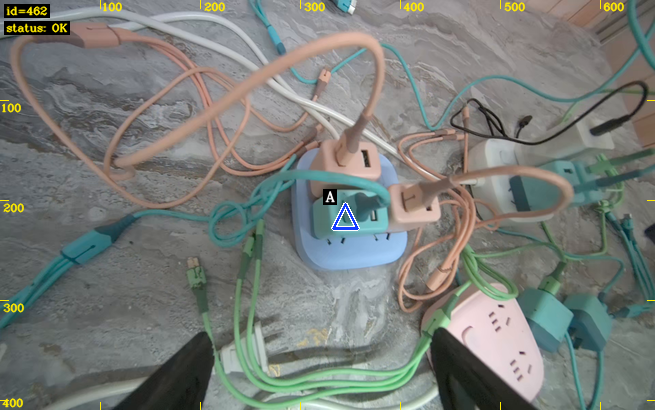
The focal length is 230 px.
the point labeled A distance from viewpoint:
5.3 inches.
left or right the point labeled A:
Right.
